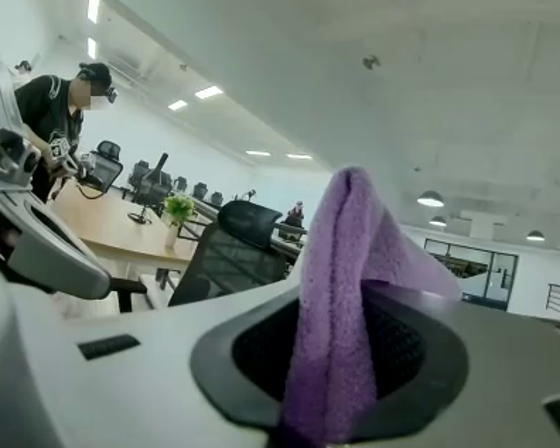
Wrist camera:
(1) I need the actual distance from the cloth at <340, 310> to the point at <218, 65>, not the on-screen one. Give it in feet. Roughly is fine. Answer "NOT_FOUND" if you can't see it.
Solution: 8 feet
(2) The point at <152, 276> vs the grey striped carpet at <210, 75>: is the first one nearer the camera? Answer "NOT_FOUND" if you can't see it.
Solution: NOT_FOUND
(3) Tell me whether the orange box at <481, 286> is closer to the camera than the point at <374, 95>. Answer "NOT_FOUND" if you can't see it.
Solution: NOT_FOUND
